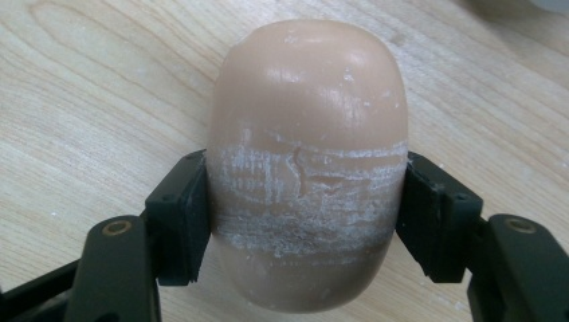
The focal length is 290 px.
> Which of pixel (440, 74) and pixel (179, 199) is at the greater distance from the camera?
Pixel (440, 74)
> How much distance separates the camera from pixel (142, 125)?
About 104 mm
> In this photo, does pixel (513, 93) lie less than 45 mm from the point the shot was taken from? Write 1 for yes and 0 for no.
0
> Work out how far pixel (530, 27) is from the camera's viewpoint.
About 103 mm
> Estimate the camera's range to pixel (404, 35).
About 101 mm
> Depth estimate for pixel (43, 106), please.
About 102 mm
